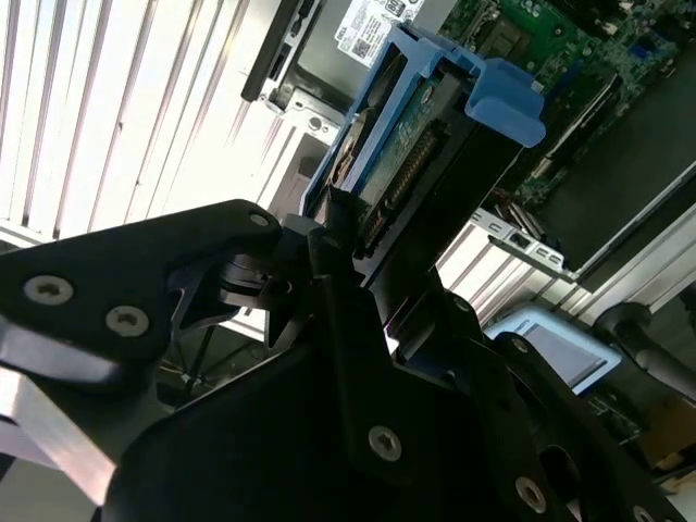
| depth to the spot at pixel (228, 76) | 467 mm |
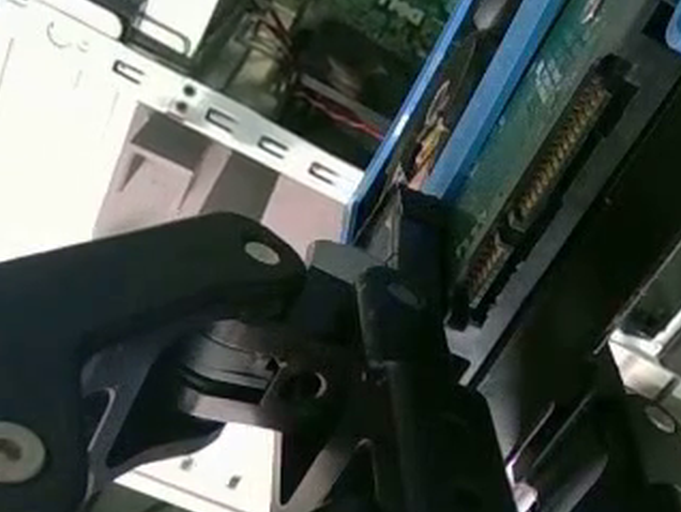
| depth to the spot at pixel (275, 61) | 391 mm |
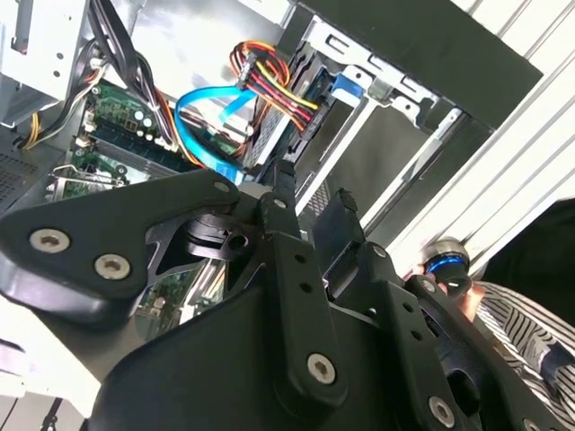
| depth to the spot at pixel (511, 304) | 724 mm |
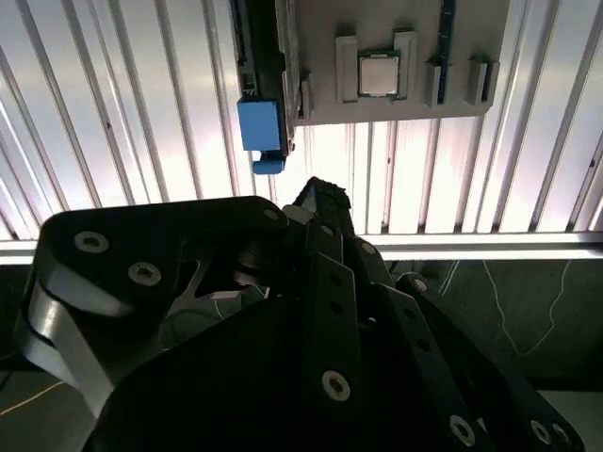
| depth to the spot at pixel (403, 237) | 420 mm |
